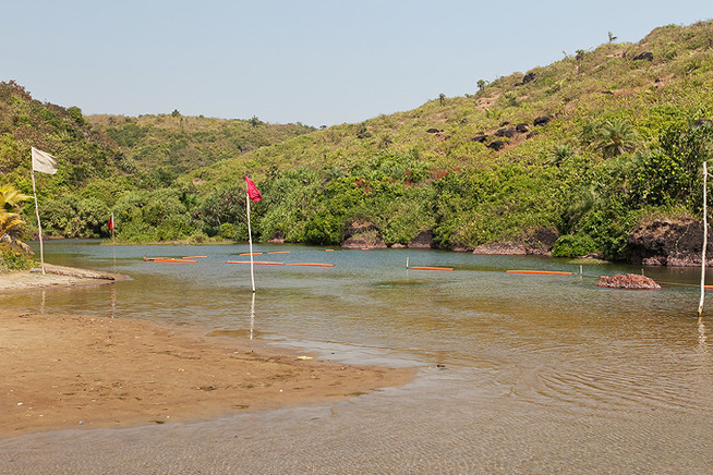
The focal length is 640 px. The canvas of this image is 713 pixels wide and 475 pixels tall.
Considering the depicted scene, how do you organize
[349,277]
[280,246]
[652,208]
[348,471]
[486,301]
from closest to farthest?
[348,471] < [486,301] < [349,277] < [652,208] < [280,246]

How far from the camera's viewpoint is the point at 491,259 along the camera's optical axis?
5072cm

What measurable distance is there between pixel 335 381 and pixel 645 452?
16.1ft

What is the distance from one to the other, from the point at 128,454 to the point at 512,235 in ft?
183

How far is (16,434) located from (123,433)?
122 cm

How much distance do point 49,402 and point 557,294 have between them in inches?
841

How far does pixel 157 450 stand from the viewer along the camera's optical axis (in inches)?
273

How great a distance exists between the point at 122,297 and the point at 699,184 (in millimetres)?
38772

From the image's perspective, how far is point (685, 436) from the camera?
7.83 metres

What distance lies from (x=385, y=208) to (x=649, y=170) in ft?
107

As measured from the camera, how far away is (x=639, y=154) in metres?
51.8

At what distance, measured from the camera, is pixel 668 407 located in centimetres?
921

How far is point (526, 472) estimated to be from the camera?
6.47 metres

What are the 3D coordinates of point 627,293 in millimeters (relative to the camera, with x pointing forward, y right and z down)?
(26535, 11118, 2318)

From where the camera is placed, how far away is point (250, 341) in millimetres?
14498

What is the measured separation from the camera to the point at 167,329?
1591 centimetres

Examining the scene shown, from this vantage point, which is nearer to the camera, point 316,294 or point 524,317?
point 524,317

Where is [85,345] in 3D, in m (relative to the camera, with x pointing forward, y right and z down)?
(13.03, -5.56, 2.23)

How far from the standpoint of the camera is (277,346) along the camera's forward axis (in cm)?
1388

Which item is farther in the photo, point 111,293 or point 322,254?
point 322,254

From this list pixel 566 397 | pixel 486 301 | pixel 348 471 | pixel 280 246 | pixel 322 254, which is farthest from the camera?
pixel 280 246

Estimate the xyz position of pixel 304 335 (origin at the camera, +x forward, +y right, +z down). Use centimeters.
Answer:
(1574, -128, 241)

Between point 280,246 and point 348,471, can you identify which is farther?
point 280,246
